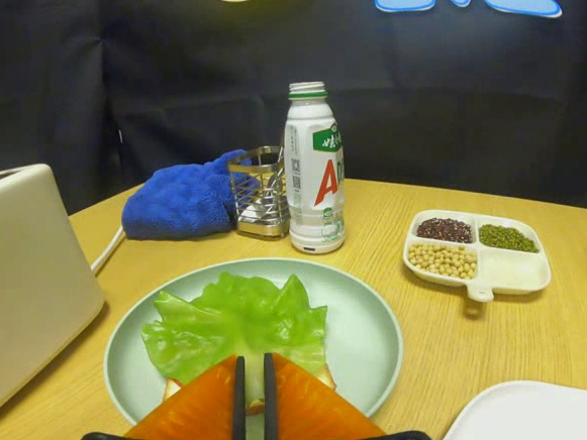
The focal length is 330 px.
In this photo, of the pale green plate at pixel x=369, y=327 and the blue cloth at pixel x=182, y=201, the more distant one is the blue cloth.
Weighing point x=469, y=125 against the small metal holder at pixel x=260, y=191 for camera distance, the nearer is the small metal holder at pixel x=260, y=191.
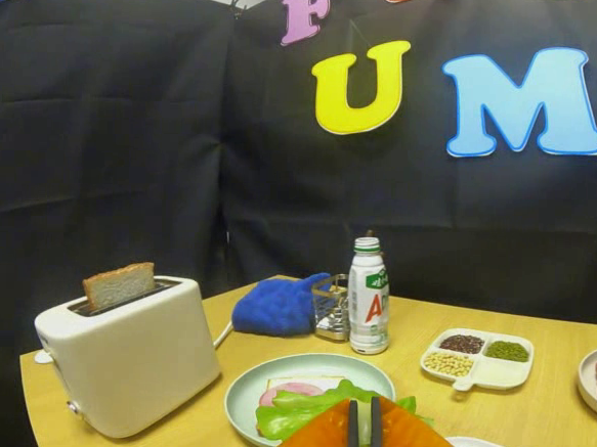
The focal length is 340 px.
In this photo, of the blue mitt at pixel x=281, y=305 and the pale green plate at pixel x=244, y=391, the more distant one is the blue mitt.
Weighing the white bottle at pixel x=368, y=296 against the white toaster at pixel x=127, y=364 for camera distance, the nearer is the white toaster.
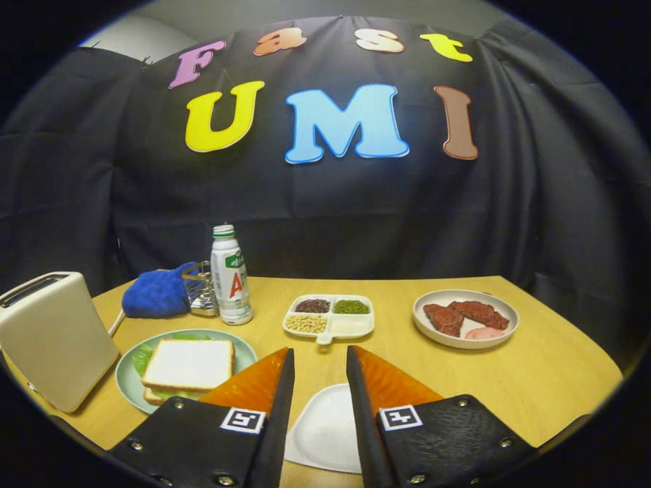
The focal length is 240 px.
In this photo, of the white tray at pixel x=326, y=429 and point x=253, y=308, the more distant one is point x=253, y=308.
Weighing point x=482, y=346 against point x=433, y=261 for camera distance, the nearer is point x=482, y=346.
